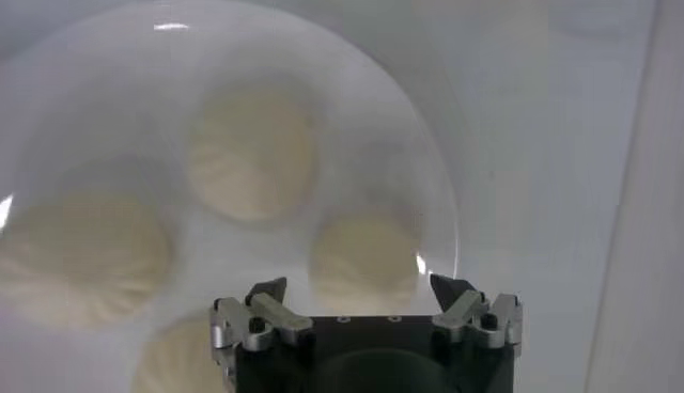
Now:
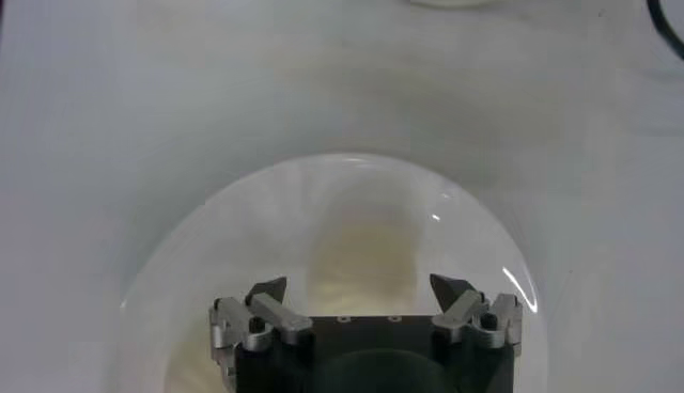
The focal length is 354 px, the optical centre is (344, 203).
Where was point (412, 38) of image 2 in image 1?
out of view
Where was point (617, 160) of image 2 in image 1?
[545, 57]
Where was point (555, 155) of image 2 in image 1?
[479, 44]
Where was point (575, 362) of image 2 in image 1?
[491, 268]
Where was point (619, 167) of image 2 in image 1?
[546, 65]
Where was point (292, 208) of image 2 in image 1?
[165, 68]
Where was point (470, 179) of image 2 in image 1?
[384, 60]
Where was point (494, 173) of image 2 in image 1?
[411, 56]
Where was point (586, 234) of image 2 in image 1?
[508, 134]
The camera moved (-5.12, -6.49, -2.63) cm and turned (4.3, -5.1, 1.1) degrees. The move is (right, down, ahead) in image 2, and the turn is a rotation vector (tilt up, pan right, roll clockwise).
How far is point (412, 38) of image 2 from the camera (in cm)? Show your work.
In image 1: out of view, so can't triangulate
Estimated depth: about 27.1 cm
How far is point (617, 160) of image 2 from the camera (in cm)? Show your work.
In image 1: (545, 57)
Lens distortion: small
Without the rotation = (545, 57) rotated by (-4.3, 5.1, -1.1) degrees = (580, 76)
Shift in y = 76 - 160 = -84 px
Pixels from centre = 76 - 203 = -127 px
Depth = (focal length * move down - pixels from centre * move ahead) / shift = (354 * (-6.49) - (-127) * (-2.63)) / (-84) = (-2297.46 - 334.01) / (-84) = -2631.47 / (-84) = 31.3 cm
